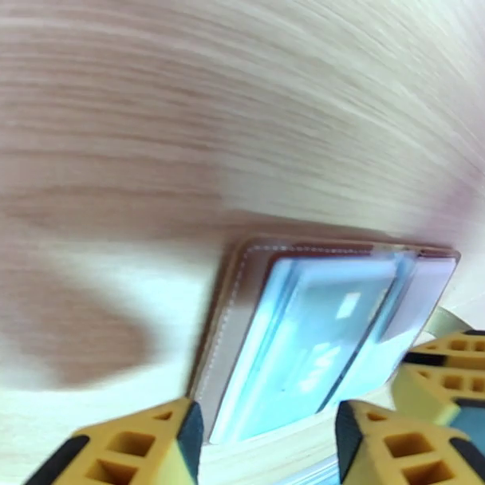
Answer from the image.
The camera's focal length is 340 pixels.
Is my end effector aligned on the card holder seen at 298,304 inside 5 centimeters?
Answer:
Yes
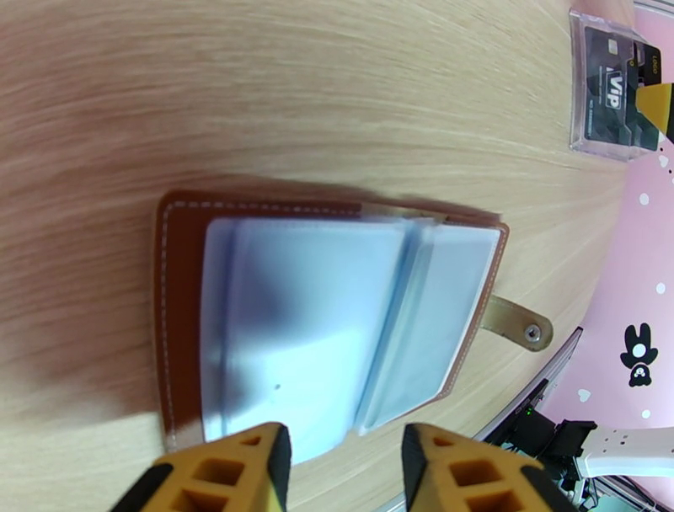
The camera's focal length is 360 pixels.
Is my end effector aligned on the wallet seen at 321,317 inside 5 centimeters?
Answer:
Yes
